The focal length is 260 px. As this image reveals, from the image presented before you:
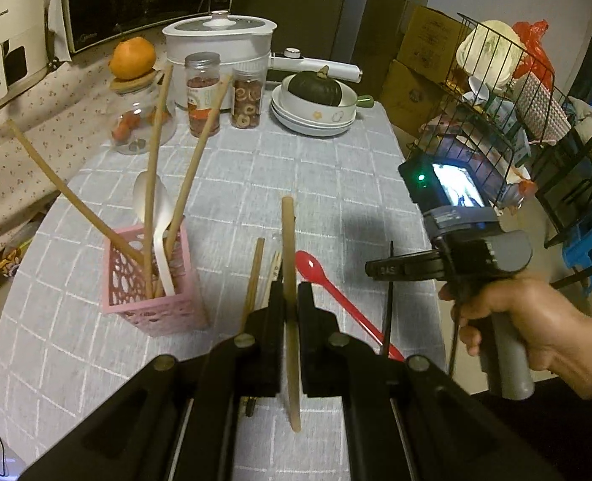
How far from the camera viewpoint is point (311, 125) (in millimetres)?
429

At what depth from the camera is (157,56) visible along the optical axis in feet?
1.529

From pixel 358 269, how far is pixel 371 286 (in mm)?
28

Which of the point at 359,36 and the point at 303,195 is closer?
the point at 303,195

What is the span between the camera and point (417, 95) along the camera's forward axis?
922 millimetres

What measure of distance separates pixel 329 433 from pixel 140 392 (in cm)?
23.3

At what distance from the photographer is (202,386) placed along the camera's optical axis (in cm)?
5.7

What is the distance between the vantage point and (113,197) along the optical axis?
1.036 ft

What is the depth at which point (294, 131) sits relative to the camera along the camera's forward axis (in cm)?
46.7

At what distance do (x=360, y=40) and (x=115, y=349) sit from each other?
87.1 centimetres

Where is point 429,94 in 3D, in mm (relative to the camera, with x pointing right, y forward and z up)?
(583, 879, 618)

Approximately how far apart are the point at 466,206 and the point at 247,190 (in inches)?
11.32

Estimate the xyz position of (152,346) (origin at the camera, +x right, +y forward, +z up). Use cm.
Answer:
(-14.8, 22.6, -11.4)

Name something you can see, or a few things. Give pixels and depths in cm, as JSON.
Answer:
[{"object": "white spoon", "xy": [163, 229], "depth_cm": 19.5}, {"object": "grey checked tablecloth", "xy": [302, 170], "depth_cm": 40.6}, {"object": "pink perforated holder", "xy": [150, 284], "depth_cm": 21.3}, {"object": "pale wooden chopstick", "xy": [288, 280], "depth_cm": 11.4}]

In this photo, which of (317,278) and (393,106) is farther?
(393,106)

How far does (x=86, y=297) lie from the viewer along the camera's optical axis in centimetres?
23.1

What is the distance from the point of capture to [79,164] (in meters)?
0.436
